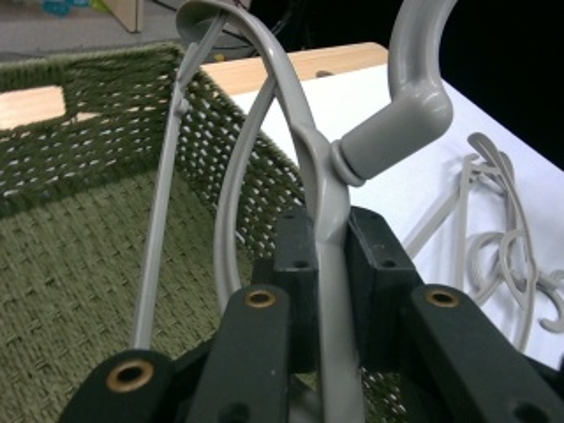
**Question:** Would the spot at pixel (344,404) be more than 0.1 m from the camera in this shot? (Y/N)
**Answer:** N

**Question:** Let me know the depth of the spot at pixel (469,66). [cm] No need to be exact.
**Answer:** 118 cm

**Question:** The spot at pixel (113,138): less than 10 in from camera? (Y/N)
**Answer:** N

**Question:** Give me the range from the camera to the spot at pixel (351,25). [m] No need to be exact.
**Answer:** 1.43 m

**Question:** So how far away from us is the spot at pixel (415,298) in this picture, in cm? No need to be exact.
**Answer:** 7 cm

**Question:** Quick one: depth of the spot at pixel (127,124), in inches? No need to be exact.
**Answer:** 13 in

